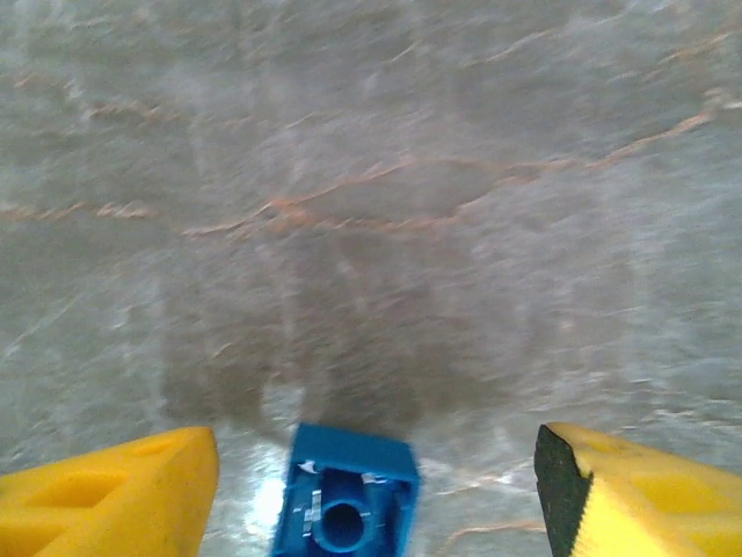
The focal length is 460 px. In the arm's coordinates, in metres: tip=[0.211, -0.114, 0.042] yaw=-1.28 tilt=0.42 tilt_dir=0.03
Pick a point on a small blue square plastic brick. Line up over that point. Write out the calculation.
Small blue square plastic brick: at (351, 492)
Spot straight below the gripper: (358, 399)
Gap right in the picture ≈ -0.004 m
Gap up in the picture ≈ -0.016 m
Picture right, in the arm's axes = (cos(yaw), sin(yaw)) = (cos(-1.28), sin(-1.28)) = (0.287, -0.958)
Picture up, in the arm's axes = (-sin(yaw), cos(yaw)) = (0.958, 0.287)
Move = gap right · picture right + gap up · picture up = -0.004 · (0.287, -0.958) + (-0.016) · (0.958, 0.287) = (-0.016, -0.001) m
New position = tip + move = (0.211, -0.114) + (-0.016, -0.001) = (0.195, -0.115) m
Length of the move = √((-0.016)² + (-0.001)²) = 0.016 m
Lined up before the move (within 0.02 m)? 0.016 < 0.02, so yes
